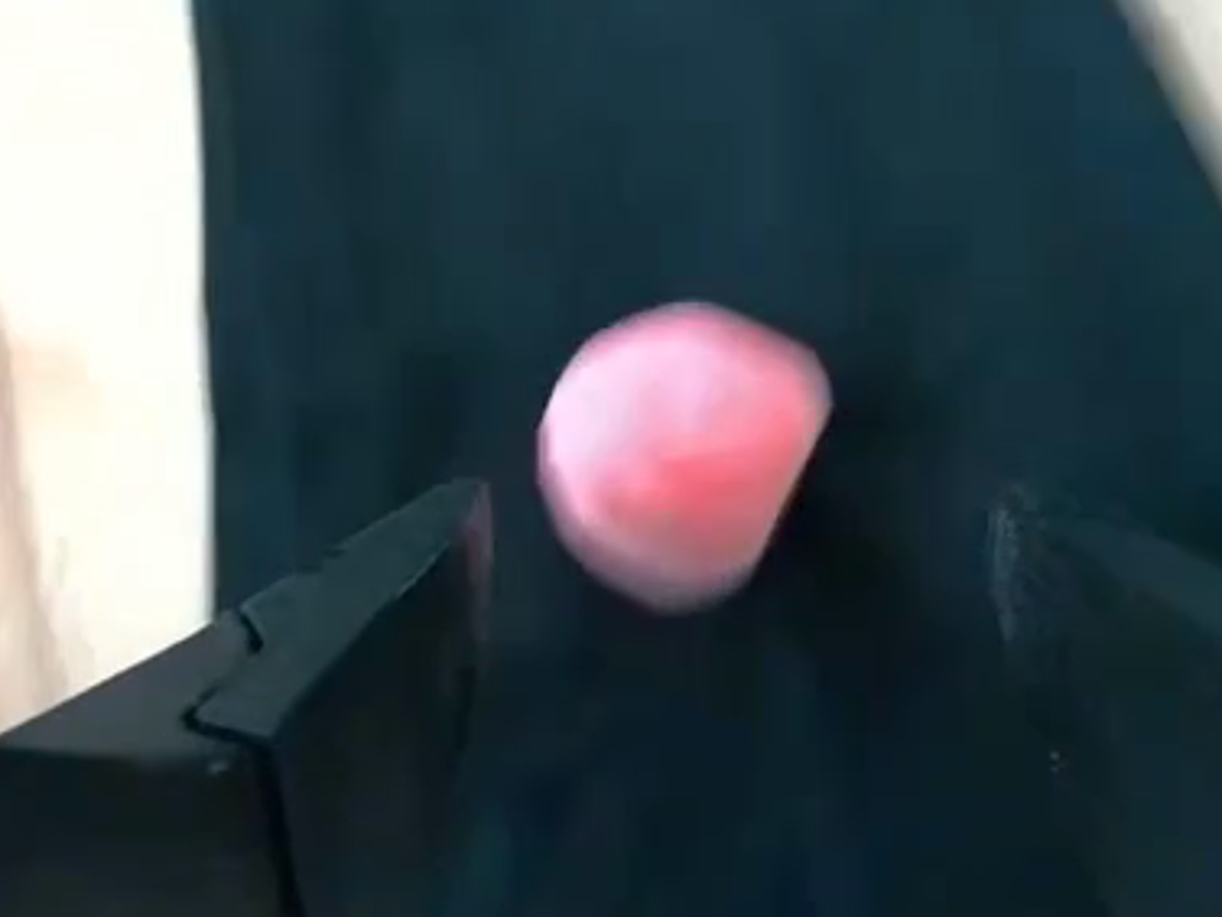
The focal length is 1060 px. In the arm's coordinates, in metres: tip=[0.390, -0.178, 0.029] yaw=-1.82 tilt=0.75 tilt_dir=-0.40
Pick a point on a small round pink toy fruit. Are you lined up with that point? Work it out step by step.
Small round pink toy fruit: at (684, 417)
Where the gripper would land, going straight down: (729, 568)
Offset right in the picture ≈ -0.007 m
Offset up in the picture ≈ 0.016 m
Picture right, in the arm's axes = (cos(yaw), sin(yaw)) = (cos(-1.82), sin(-1.82)) = (-0.247, -0.969)
Picture up, in the arm's axes = (-sin(yaw), cos(yaw)) = (0.969, -0.247)
Move = offset right * picture right + offset up * picture up = -0.007 * (-0.247, -0.969) + 0.016 * (0.969, -0.247) = (0.017, 0.003) m
New position = tip + move = (0.390, -0.178) + (0.017, 0.003) = (0.407, -0.175) m
Length of the move = sqrt(0.017^2 + 0.003^2) = 0.017 m
Lined up (within 0.02 m)? 0.017 < 0.02, so yes
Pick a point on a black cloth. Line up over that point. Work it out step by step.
Black cloth: at (664, 34)
Where the gripper would land, going straight down: (729, 568)
Offset right in the picture ≈ -0.006 m
Offset up in the picture ≈ 0.088 m
Picture right, in the arm's axes = (cos(yaw), sin(yaw)) = (cos(-1.82), sin(-1.82)) = (-0.247, -0.969)
Picture up, in the arm's axes = (-sin(yaw), cos(yaw)) = (0.969, -0.247)
Move = offset right * picture right + offset up * picture up = -0.006 * (-0.247, -0.969) + 0.088 * (0.969, -0.247) = (0.087, -0.016) m
New position = tip + move = (0.390, -0.178) + (0.087, -0.016) = (0.477, -0.194) m
Length of the move = sqrt(0.087^2 + (-0.016)^2) = 0.088 m
Lined up already (within 0.02 m)? 0.088 >= 0.02, so no
